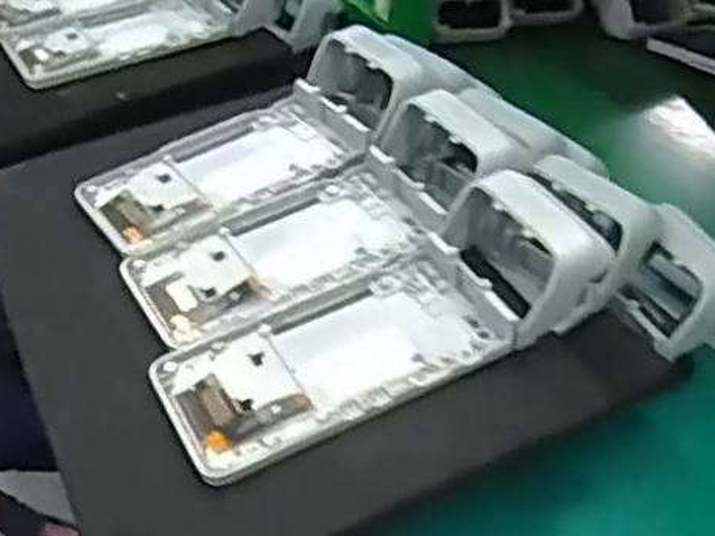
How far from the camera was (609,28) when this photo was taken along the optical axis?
95.9cm

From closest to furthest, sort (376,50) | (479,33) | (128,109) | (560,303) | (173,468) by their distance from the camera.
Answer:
1. (173,468)
2. (560,303)
3. (376,50)
4. (128,109)
5. (479,33)

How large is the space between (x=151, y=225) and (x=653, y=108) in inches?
19.84

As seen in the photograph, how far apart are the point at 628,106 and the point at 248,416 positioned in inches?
22.50

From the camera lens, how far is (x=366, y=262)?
1.756 feet

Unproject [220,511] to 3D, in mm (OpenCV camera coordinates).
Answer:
(-60, 107, 433)

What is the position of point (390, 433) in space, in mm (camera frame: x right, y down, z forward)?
(15, 78, 462)

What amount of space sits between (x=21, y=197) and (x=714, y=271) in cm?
40.2

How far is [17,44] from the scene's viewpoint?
2.518ft

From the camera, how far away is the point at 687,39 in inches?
39.16

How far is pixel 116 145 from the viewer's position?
63.4 cm

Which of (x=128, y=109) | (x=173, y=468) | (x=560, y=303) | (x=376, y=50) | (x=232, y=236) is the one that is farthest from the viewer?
(x=128, y=109)

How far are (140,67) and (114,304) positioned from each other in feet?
0.973

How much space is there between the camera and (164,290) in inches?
20.82

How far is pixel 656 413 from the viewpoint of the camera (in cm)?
55.4

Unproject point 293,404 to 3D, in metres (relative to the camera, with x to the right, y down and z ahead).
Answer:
(-0.030, 0.064, 0.465)

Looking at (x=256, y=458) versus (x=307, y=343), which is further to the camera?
(x=307, y=343)

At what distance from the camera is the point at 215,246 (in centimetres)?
55.0

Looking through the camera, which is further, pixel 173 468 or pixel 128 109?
pixel 128 109

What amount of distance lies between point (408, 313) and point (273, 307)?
7.0cm

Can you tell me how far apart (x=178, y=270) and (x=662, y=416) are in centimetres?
28.2

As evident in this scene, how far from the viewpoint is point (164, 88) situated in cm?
73.6
